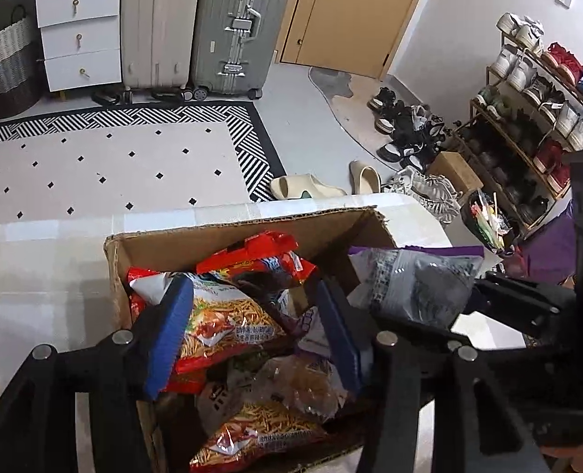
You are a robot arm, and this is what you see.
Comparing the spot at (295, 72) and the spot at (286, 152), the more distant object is the spot at (295, 72).
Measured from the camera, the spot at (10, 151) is 30.8 inches away.
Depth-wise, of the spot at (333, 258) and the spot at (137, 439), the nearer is the spot at (137, 439).
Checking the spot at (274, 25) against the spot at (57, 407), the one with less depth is the spot at (57, 407).
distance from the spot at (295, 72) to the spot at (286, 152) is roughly 37.1 inches
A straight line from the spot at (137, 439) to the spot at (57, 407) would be 1.0 inches long.
